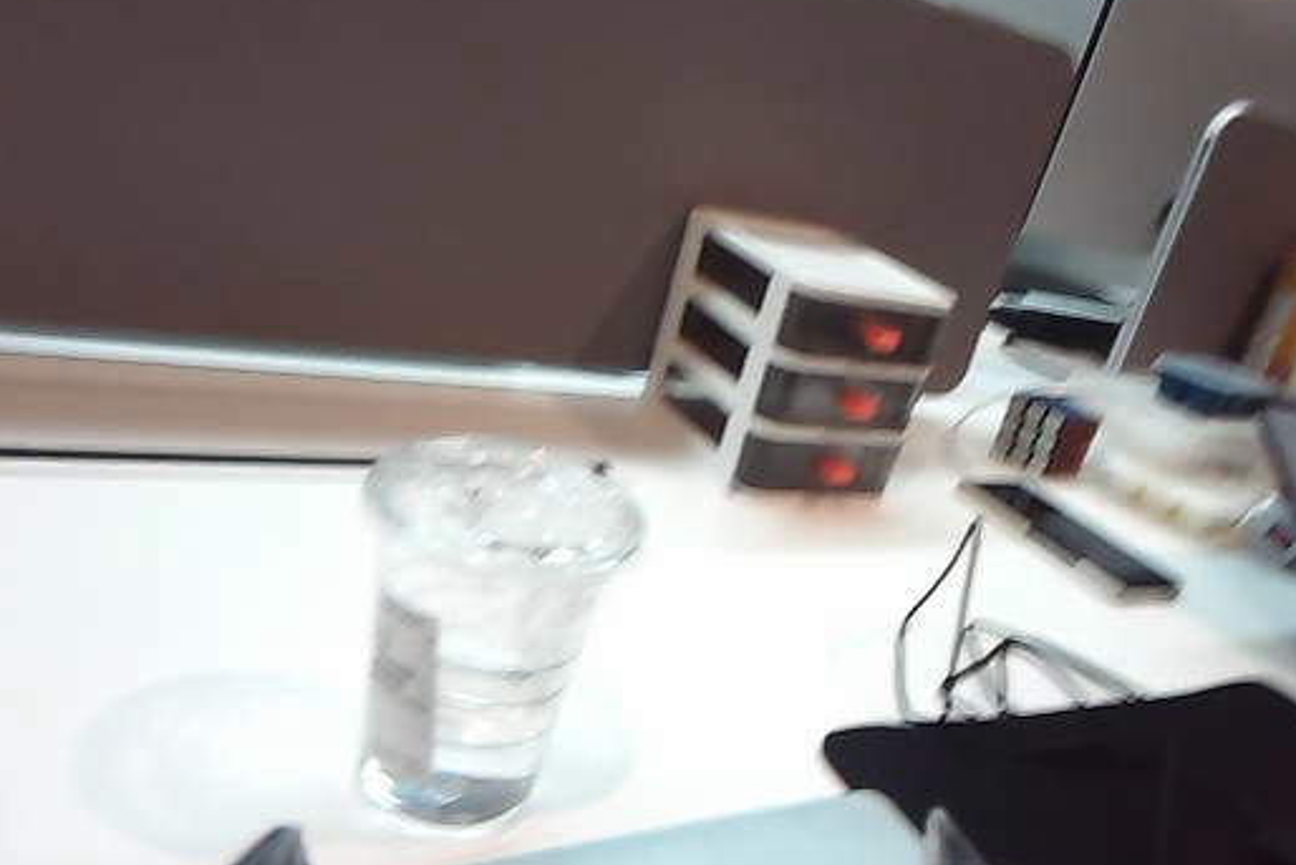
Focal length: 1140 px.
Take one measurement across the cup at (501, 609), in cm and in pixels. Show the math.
Real span ≈ 13.4 cm
Edge pixels: (498, 819), (505, 443)
Span in pixels = sqrt((505 - 498)^2 + (819 - 443)^2) = 376 px
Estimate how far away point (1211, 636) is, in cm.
75.5
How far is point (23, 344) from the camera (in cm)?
66.9
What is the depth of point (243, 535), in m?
0.55
